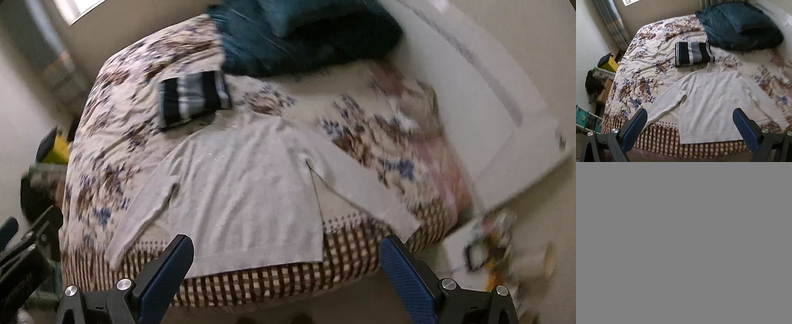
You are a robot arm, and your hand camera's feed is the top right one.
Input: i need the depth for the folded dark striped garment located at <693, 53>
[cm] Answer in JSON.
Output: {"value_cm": 63.7}
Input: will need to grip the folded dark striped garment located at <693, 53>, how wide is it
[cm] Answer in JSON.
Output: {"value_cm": 23.6}
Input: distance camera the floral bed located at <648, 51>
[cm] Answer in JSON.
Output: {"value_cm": 80.7}
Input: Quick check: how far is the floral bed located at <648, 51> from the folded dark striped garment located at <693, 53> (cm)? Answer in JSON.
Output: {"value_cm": 40.9}
